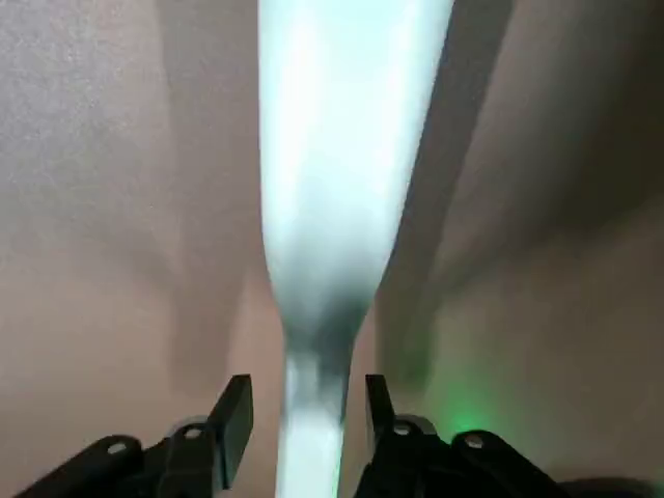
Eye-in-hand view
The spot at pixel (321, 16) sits 8 cm from the camera.
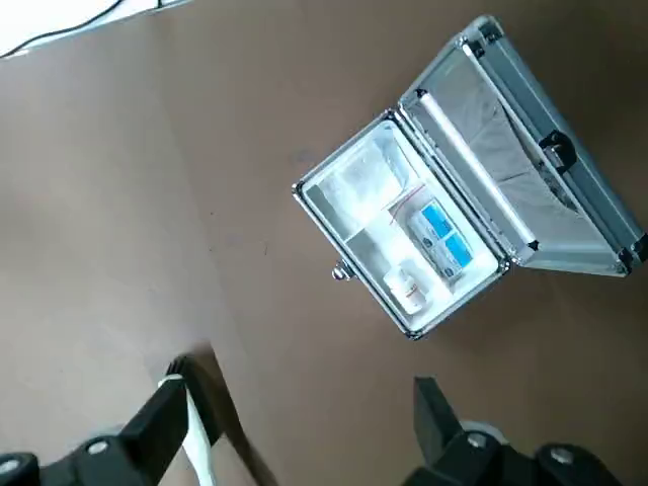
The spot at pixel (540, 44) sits 57 cm from the camera.
